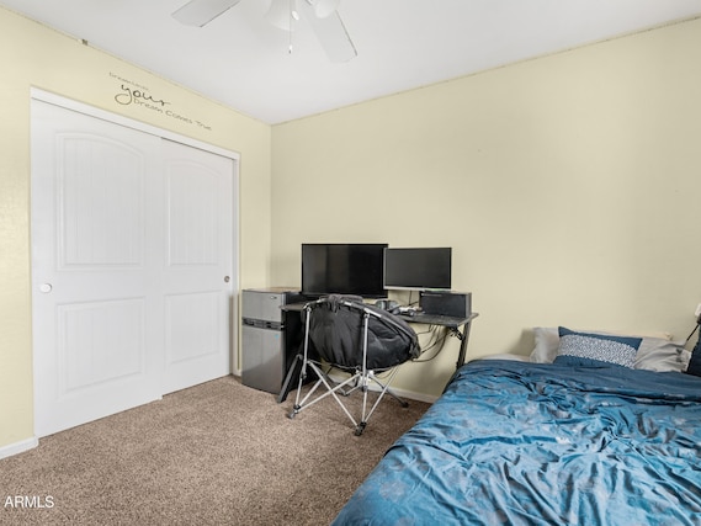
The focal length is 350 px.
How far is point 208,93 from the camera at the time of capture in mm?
3188

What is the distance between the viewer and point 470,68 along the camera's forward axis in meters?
2.66

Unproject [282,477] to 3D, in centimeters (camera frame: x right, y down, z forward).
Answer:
(-36, 116, 188)

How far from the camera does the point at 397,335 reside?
229 centimetres

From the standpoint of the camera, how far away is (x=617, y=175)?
223 centimetres

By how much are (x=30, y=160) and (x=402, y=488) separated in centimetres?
281

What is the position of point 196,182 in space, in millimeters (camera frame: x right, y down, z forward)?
(-1436, -748, 3274)

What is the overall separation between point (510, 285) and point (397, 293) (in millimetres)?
941

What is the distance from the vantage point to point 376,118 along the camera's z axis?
125 inches

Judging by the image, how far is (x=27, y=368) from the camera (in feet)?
7.29

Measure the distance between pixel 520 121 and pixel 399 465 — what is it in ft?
8.25

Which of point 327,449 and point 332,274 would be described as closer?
point 327,449

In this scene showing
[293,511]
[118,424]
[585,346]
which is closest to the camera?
[293,511]

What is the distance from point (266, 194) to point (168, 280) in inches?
55.1

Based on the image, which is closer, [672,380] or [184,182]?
[672,380]

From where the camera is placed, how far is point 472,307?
8.98 ft

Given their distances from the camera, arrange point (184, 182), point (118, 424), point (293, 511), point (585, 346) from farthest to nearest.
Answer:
1. point (184, 182)
2. point (118, 424)
3. point (585, 346)
4. point (293, 511)

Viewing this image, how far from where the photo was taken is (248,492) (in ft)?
5.80

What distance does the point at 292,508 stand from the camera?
5.41 feet

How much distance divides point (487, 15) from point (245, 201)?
8.66 ft

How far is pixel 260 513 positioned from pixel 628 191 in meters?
2.82

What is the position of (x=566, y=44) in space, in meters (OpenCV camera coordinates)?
(1.49, -1.50, 2.34)
